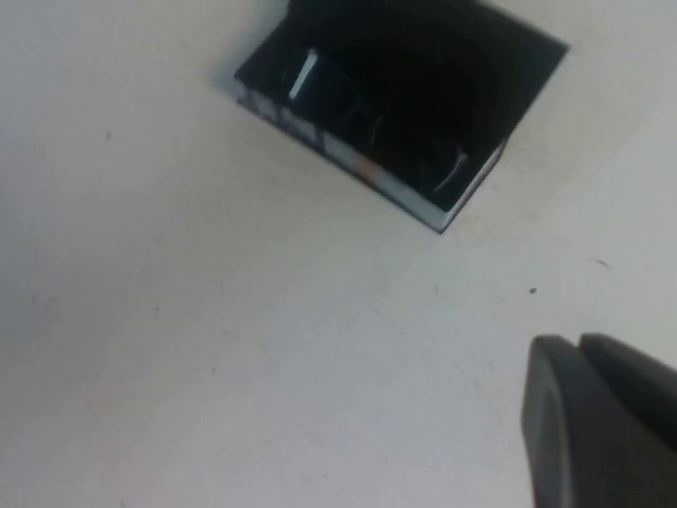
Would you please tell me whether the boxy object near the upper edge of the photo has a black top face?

Yes, it is black.

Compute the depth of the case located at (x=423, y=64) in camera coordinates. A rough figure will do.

approximately 41 cm

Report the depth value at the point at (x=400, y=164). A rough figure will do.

approximately 39 cm

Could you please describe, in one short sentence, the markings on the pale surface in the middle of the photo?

The pale surface is dotted with small, scattered dark specks and marks.

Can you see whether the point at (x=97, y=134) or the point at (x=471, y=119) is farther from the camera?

the point at (x=97, y=134)

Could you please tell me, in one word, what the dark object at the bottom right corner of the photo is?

Gripper

